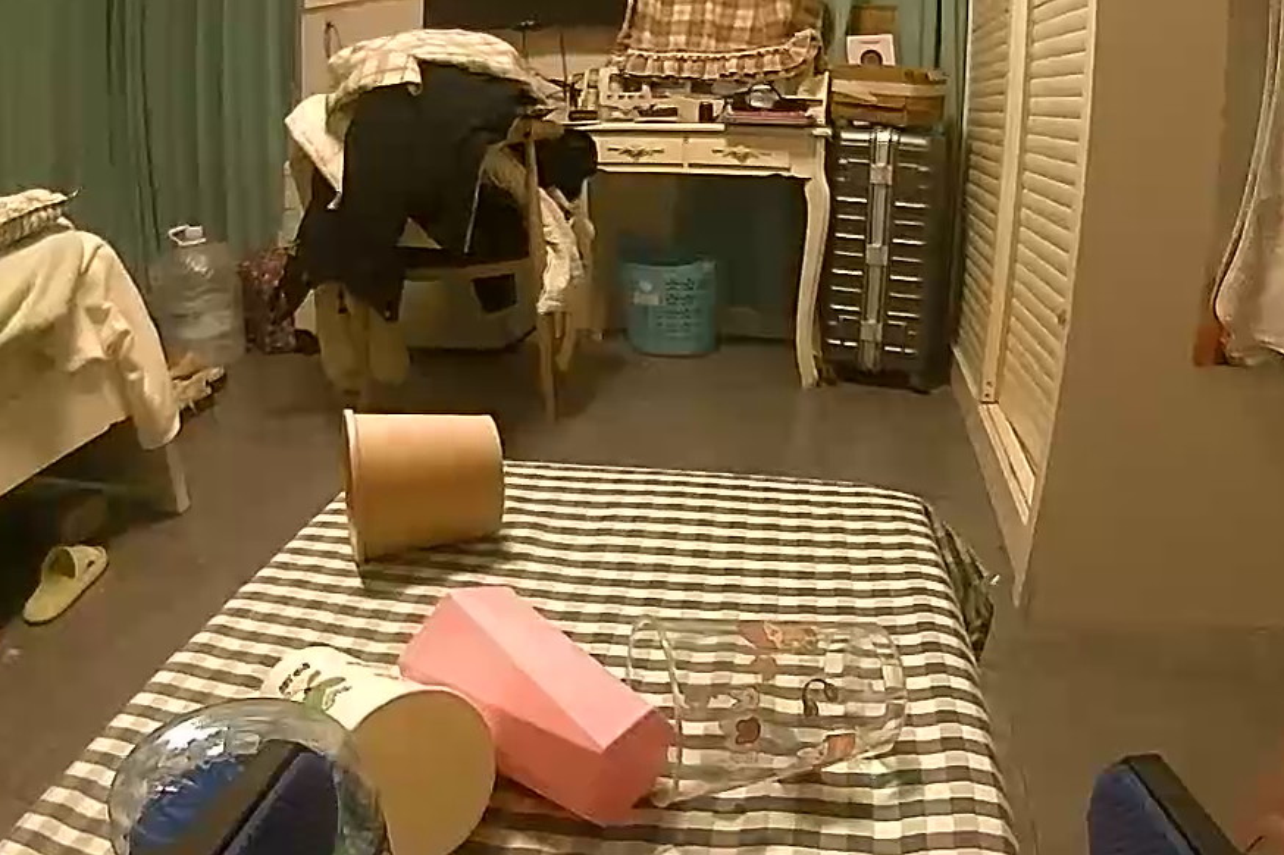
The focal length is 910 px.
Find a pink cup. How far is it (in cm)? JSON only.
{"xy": [557, 704], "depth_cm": 31.1}
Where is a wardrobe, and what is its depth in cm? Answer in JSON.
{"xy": [1130, 94], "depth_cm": 106.5}
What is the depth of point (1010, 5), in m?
1.791
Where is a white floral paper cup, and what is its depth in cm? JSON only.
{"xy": [410, 755], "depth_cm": 28.2}
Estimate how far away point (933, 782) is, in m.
0.342
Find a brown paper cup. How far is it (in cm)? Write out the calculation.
Location: (420, 484)
Endpoints: (424, 413), (424, 551)
Apparent span = 551 − 413 = 138 px
Physical span ≈ 7.8 cm
Depth = focal length × physical span / apparent span = 910 × 7.8 / 138 = 51.4 cm
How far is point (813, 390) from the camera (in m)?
2.440
